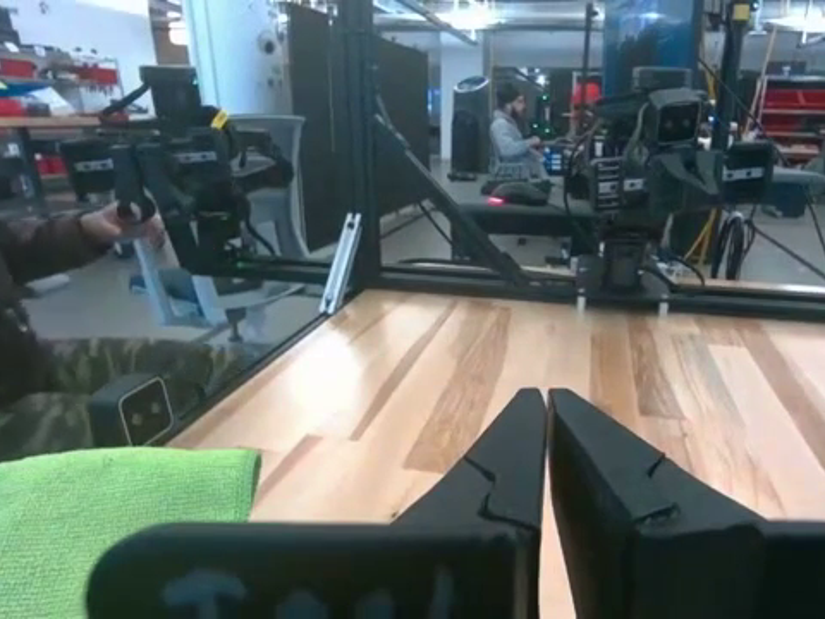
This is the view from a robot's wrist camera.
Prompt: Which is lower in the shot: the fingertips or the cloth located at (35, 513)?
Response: the cloth located at (35, 513)

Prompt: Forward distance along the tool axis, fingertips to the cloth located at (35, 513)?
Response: about 102 mm

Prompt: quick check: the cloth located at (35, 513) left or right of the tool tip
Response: left

